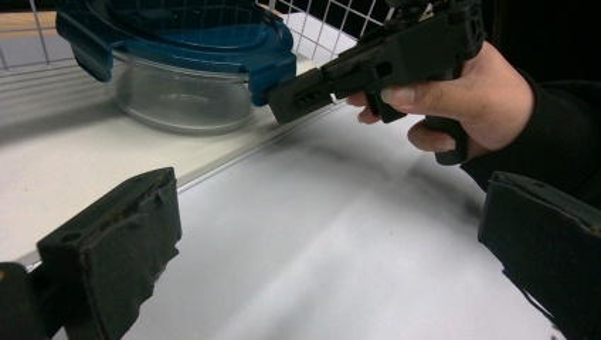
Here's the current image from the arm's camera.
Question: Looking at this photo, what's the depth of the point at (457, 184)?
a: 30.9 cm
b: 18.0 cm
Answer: a

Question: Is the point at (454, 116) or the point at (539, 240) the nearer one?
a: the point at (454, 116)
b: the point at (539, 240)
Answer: b

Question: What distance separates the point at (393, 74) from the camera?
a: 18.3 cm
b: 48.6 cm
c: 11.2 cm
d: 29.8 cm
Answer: a

